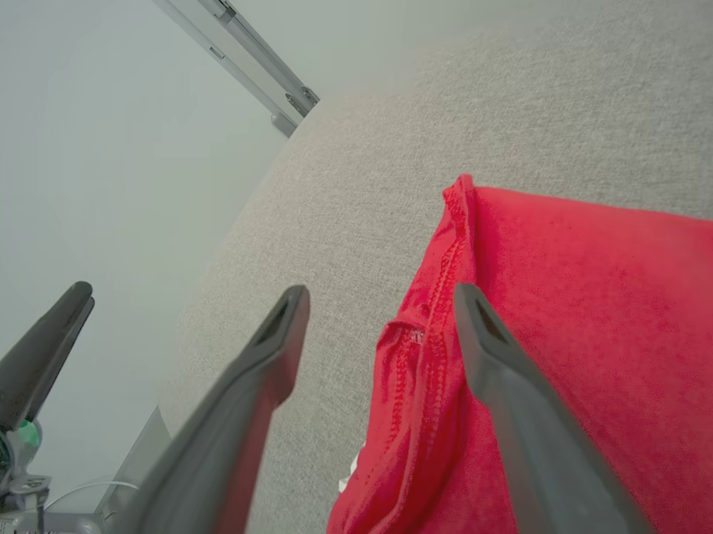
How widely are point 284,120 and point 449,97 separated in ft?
2.928

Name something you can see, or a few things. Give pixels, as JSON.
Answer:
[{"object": "garment", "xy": [635, 311]}]

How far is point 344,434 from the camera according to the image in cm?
20.1

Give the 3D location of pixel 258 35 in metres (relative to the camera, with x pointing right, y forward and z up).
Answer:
(-0.257, 0.962, 0.612)

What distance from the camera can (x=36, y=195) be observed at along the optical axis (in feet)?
2.394

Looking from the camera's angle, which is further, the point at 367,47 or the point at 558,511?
the point at 367,47

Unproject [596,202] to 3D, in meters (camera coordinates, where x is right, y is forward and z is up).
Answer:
(0.109, 0.162, 0.030)

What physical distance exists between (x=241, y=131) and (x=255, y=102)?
0.090 meters

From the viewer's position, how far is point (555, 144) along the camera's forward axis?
0.634 ft

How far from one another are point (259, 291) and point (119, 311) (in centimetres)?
65.0

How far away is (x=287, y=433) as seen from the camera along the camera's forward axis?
0.770ft

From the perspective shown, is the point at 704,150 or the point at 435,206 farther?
the point at 435,206

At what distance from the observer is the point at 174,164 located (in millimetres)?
945

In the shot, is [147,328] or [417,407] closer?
[417,407]

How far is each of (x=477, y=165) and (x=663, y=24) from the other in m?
0.124

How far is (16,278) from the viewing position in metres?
0.715

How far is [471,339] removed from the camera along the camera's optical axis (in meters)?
0.088

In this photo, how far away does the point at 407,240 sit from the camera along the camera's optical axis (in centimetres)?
23.4
